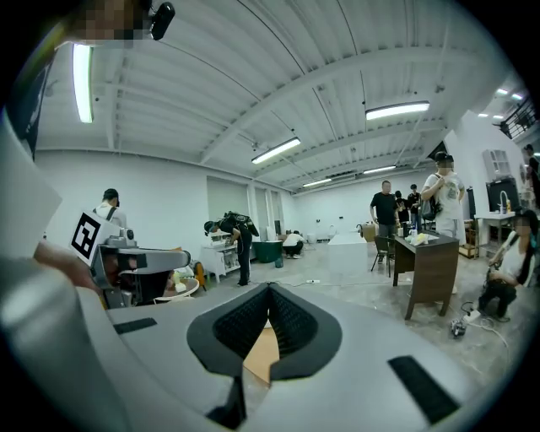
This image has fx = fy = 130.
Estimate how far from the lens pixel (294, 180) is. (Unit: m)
~4.940 m.

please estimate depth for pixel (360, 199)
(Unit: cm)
~429.6 cm.

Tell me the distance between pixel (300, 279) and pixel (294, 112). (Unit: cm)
~292.2 cm.

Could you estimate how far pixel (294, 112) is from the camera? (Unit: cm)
~172.5 cm.

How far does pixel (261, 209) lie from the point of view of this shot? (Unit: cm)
~471.4 cm.

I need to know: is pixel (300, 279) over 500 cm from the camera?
No.

